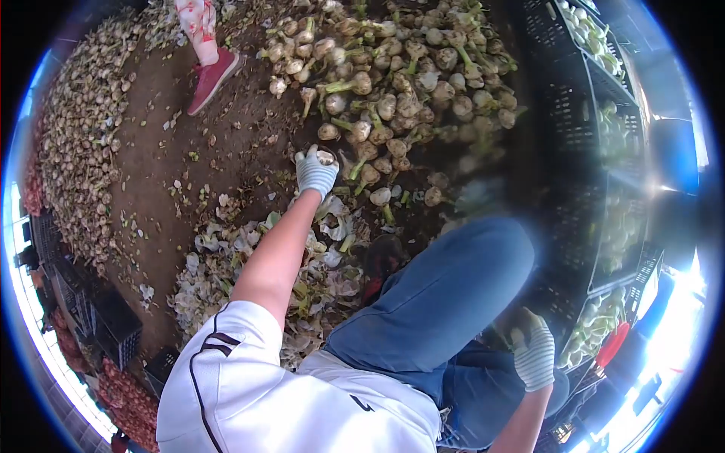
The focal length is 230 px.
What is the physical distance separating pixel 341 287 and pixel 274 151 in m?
0.430

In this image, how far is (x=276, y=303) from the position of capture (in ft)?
0.972

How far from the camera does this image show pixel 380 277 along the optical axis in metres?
0.602

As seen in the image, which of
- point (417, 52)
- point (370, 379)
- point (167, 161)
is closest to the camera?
point (370, 379)

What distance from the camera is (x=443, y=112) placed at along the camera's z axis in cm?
56.0

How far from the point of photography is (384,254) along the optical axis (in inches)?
24.19

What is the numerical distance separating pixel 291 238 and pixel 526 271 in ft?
1.292

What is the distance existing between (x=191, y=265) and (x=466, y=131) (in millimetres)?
964

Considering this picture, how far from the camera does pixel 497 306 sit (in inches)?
12.23

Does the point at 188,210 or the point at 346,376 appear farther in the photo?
the point at 188,210

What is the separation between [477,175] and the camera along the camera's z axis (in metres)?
0.582

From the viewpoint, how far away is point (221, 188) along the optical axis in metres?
0.633

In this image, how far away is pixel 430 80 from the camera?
0.461 metres

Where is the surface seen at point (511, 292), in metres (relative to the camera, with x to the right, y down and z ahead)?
(0.242, 0.110, 0.306)

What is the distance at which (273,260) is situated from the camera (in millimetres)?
327

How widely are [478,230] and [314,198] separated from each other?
1.016 feet

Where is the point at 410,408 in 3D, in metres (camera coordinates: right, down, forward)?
(0.077, 0.286, 0.273)

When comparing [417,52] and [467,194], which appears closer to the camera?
[417,52]

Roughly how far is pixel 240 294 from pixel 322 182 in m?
0.298

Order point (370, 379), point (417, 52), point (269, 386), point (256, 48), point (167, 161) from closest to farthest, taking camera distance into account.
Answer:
point (269, 386) → point (370, 379) → point (417, 52) → point (256, 48) → point (167, 161)

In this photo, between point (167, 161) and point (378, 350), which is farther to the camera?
point (167, 161)

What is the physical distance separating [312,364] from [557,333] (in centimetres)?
63.9

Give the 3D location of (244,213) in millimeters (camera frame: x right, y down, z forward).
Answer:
(-350, -34, 644)
